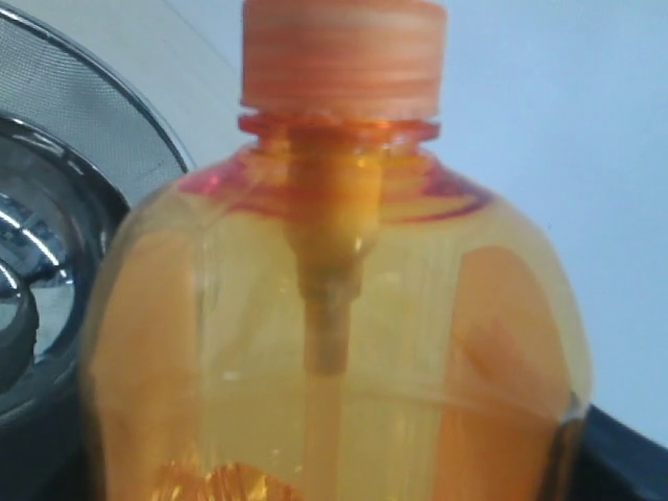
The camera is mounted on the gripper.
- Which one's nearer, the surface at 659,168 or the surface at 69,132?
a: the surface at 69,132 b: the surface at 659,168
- a: the surface at 69,132
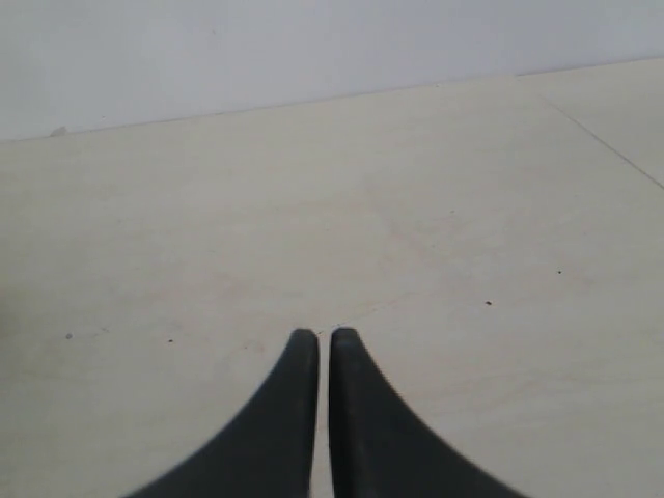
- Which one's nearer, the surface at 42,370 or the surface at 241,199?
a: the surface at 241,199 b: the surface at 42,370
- b: the surface at 42,370
